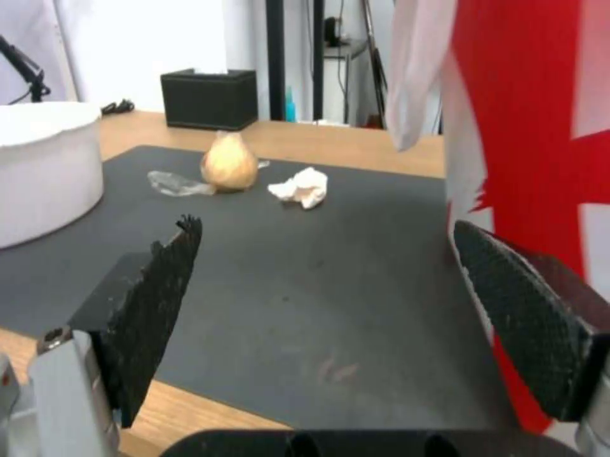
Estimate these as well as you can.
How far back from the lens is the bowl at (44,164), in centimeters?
35.1

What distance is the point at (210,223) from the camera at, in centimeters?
41.2

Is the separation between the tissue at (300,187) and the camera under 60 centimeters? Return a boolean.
True

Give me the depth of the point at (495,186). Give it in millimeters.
186

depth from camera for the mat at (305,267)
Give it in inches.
13.4

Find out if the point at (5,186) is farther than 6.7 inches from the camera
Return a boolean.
True

